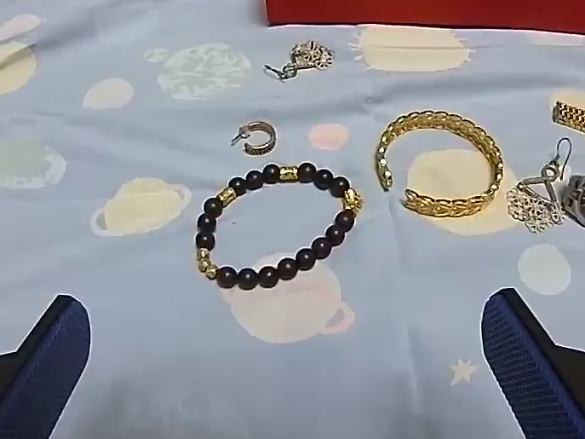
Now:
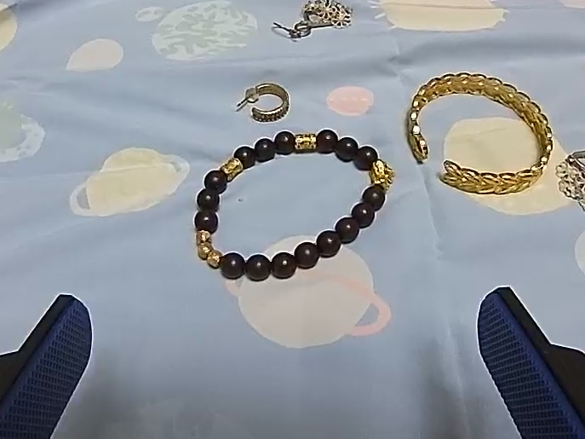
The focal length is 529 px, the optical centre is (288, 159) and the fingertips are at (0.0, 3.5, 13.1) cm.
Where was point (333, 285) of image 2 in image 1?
[308, 293]
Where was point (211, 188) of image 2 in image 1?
[209, 212]
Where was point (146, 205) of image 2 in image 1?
[155, 227]
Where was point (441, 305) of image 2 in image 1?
[400, 309]
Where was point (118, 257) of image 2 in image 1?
[132, 269]
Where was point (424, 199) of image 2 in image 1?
[388, 221]
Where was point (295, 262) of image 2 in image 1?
[278, 275]
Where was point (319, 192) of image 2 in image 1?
[300, 215]
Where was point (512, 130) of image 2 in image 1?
[469, 161]
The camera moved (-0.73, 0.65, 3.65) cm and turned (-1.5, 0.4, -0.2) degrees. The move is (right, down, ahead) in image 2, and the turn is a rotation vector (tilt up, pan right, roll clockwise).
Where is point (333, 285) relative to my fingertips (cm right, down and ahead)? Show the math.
In image 1: (308, 293)
Lens distortion: small
With the camera's turn undone = (308, 293) rotated by (1.5, -0.4, 0.2) degrees = (304, 278)
Shift in x = 304 − 333 = -29 px
Pixels from centre = 304 − 288 = 16 px
Depth = (focal length × move right − pixels from centre × move ahead) ÷ shift = (529 × (-0.73) − 16 × 3.65) ÷ (-29) = (-386.17 − 58.4) ÷ (-29) = -444.57 ÷ (-29) = 15.3 cm
Right of the camera = (x − centre x) × depth ÷ focal length = (333 − 288) × 15.3 ÷ 529 = 1.3 cm
Down from the camera = (y − centre y) × depth ÷ focal length = (285 − 159) × 15.3 ÷ 529 = 3.6 cm
Offset = (right, down, depth) − fingertips = (1.3, 3.6, 15.3) − (0.0, 3.5, 13.1) = (1.3, 0.1, 2.2) cm
Between the fingers? no
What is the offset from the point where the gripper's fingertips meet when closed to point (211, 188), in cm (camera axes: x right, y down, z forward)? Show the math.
In image 1: (209, 212)
Lens distortion: too large to triangulate
Estimated depth ≈ 18.5 cm
Right of the camera = (x − centre x) × depth ÷ focal length = (211 − 288) × 18.5 ÷ 529 = -2.7 cm
Down from the camera = (y − centre y) × depth ÷ focal length = (188 − 159) × 18.5 ÷ 529 = 1.0 cm
Offset = (right, down, depth) − fingertips = (-2.7, 1.0, 18.5) − (0.0, 3.5, 13.1) = (-2.7, -2.5, 5.4) cm
Between the fingers? no
